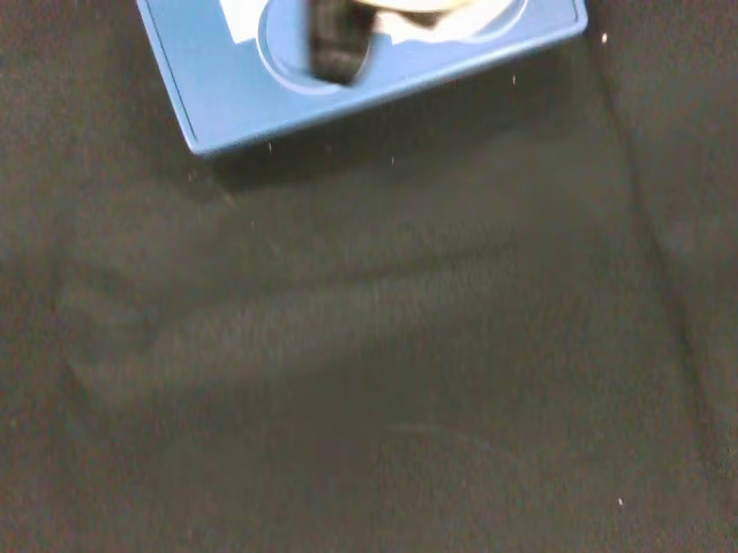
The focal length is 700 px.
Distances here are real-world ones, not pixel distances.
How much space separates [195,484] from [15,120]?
17.1 centimetres

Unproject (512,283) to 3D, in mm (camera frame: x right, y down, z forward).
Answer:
(54, 2, 271)

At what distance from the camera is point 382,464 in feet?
0.847

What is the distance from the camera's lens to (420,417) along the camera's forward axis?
0.262 metres

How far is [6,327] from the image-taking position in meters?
0.279

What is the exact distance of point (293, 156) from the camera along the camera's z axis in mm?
288

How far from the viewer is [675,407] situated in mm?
256

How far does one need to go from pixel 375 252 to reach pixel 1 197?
0.154 metres

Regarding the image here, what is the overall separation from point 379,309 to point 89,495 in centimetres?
12.7

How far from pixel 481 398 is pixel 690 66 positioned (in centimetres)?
15.9

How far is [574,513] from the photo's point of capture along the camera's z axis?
25.0 cm

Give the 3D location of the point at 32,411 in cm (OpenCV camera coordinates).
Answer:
(-12.9, 5.1, 27.1)

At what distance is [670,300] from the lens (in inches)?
10.43

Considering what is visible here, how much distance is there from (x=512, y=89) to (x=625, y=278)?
89 mm

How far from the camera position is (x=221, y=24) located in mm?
281

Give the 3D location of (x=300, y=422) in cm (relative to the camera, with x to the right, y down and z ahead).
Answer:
(-2.7, 5.4, 26.4)

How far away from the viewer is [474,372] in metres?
0.265

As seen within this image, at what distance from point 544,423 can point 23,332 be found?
203 millimetres
